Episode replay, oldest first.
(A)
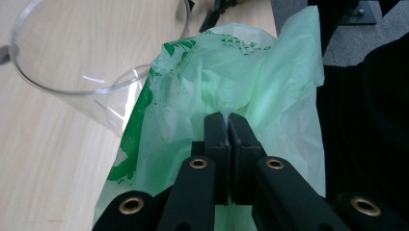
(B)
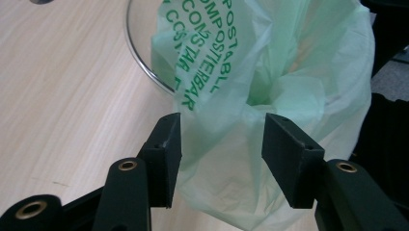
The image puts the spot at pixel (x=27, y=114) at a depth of 0.272 m.
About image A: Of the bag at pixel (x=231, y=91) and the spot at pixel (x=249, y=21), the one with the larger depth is the spot at pixel (x=249, y=21).
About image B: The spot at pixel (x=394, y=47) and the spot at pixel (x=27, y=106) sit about 0.695 m from each other.
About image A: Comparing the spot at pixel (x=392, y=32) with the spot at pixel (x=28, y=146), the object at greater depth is the spot at pixel (x=392, y=32).
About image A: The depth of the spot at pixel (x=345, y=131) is 0.367 m.
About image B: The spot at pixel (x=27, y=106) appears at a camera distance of 0.276 m.
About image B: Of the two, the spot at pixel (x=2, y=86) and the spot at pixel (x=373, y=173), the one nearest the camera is the spot at pixel (x=2, y=86).
